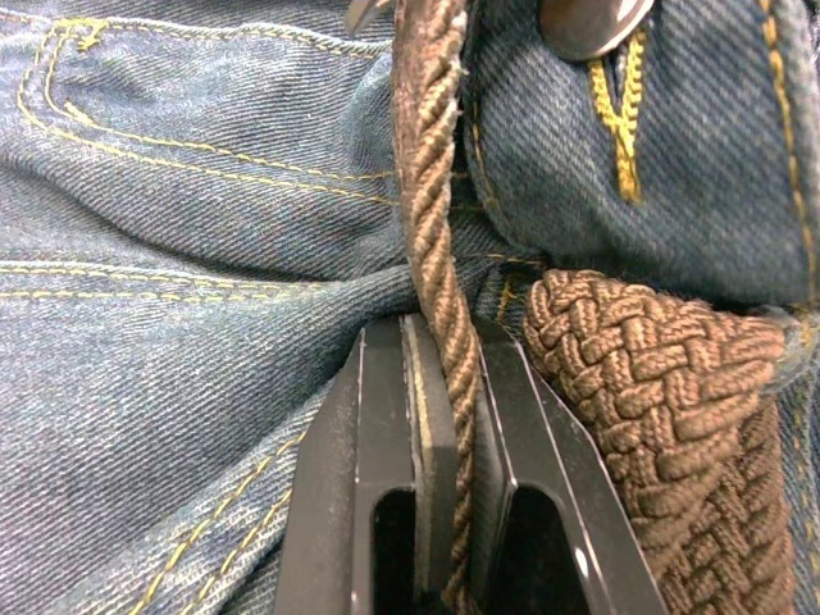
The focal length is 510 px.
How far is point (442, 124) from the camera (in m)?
0.062
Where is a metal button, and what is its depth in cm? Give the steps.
Pixel: (582, 28)
Edge pixels: (541, 30), (633, 30)
Span in pixels = 633 - 541 = 92 px
Physical span ~ 1.1 cm
Distance from the camera = focal length * physical span / span in pixels = 510 * 1.1 / 92 = 6.1 cm
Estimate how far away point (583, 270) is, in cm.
7.5
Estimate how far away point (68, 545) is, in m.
0.075
